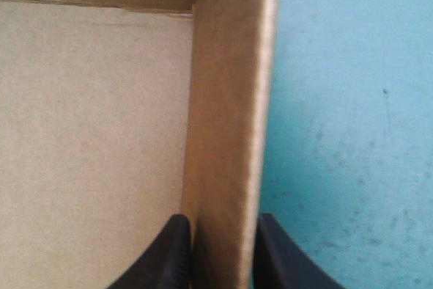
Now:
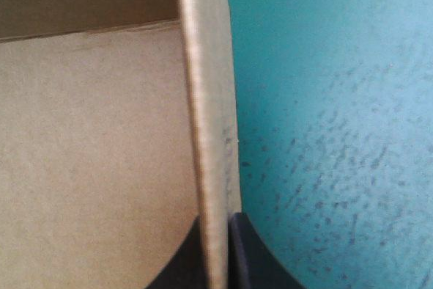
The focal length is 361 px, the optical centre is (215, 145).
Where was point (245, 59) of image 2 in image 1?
out of view
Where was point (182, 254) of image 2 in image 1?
on the gripper
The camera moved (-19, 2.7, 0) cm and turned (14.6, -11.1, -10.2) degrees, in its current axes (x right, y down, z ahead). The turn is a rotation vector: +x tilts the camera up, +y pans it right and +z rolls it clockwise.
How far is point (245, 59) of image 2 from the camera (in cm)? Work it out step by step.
Match in image 1: out of view, so can't triangulate
Depth by eye: about 25.7 cm
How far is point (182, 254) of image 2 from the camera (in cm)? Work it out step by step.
Match in image 1: it moves with the camera, so can't triangulate
Depth by eye: about 9.2 cm
